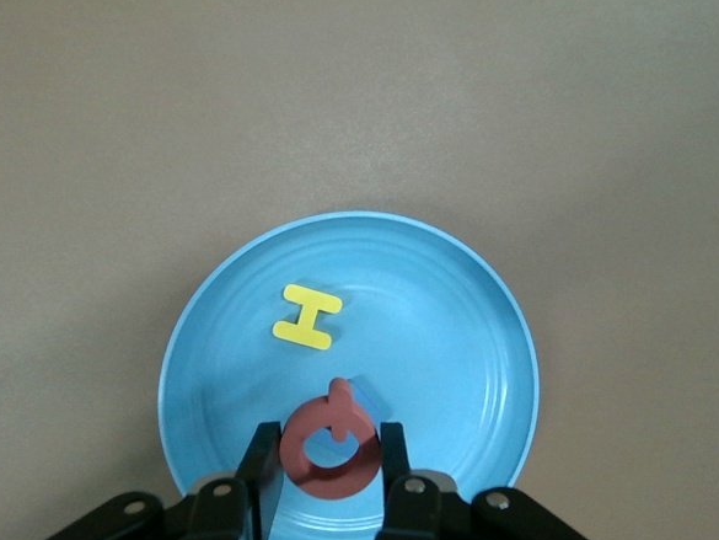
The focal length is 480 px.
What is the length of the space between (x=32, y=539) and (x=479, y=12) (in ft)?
1.243

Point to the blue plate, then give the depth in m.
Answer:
(481, 331), 0.266 m

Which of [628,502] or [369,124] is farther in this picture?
[628,502]

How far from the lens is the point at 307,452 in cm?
24.2

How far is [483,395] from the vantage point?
0.269 meters

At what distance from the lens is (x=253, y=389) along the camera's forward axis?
0.259m

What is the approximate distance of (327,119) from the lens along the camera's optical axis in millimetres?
259

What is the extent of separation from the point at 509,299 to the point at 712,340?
0.152 meters

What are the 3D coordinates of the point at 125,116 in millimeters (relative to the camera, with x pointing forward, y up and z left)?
(247, 80, 122)

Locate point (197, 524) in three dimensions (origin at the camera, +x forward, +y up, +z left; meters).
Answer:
(0.100, -0.054, 0.034)

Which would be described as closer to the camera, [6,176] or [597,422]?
[6,176]

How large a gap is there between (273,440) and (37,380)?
0.179 metres

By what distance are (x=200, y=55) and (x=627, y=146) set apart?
0.247 metres

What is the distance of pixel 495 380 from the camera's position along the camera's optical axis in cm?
26.7

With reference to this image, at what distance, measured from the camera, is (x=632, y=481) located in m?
0.294

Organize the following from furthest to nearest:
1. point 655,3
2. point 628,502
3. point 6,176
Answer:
point 628,502 → point 655,3 → point 6,176

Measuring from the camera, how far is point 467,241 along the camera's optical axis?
10.70 inches

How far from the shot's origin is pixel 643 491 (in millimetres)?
295
